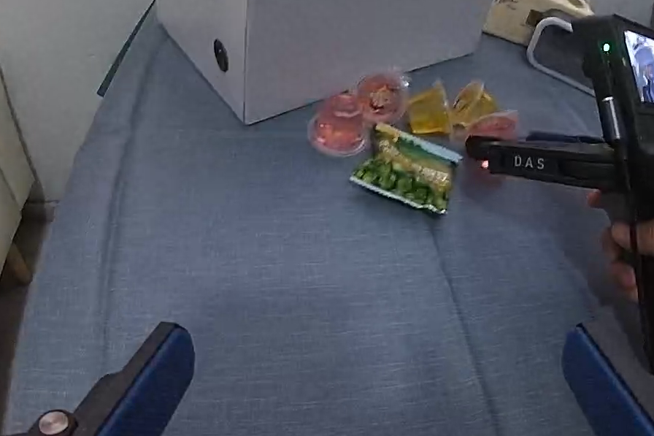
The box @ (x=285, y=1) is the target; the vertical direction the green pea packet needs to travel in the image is up.
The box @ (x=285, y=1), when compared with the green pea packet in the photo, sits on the left.
